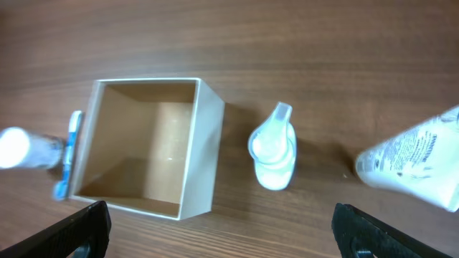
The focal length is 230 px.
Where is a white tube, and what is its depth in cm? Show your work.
Position in the image: (31, 150)
Opposite edges: (31, 132), (31, 168)
Size in pixels = 168 - 132 = 36 px
True size ~ 7.1 cm
Depth = focal length * true size / size in pixels = 230 * 7.1 / 36 = 45.4 cm
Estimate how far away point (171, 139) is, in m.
0.424
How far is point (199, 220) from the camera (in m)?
0.375
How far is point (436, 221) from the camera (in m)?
0.284
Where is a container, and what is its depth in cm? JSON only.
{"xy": [145, 170], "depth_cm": 42.5}
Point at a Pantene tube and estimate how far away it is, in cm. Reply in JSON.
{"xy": [409, 165], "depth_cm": 17.0}
